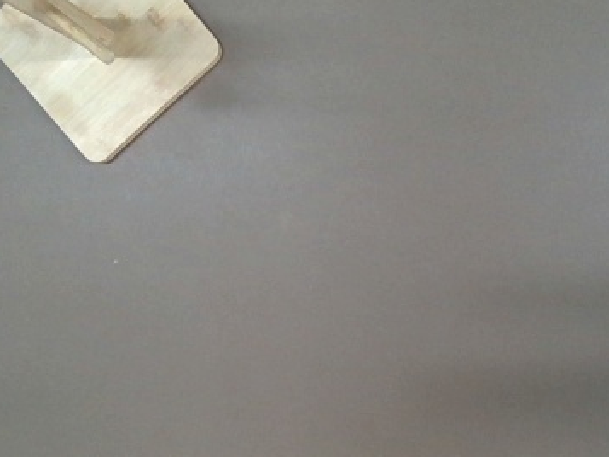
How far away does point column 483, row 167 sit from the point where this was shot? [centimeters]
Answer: It's roughly 60.3 centimeters from the lens.
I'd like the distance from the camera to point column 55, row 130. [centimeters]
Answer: Estimated at 64.7 centimeters.
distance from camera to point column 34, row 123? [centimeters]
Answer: Estimated at 64.9 centimeters.
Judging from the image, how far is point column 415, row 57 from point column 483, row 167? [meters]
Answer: Best guess: 0.117 meters.
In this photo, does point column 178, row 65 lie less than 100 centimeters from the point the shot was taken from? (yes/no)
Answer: yes
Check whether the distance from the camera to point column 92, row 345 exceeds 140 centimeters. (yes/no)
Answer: no
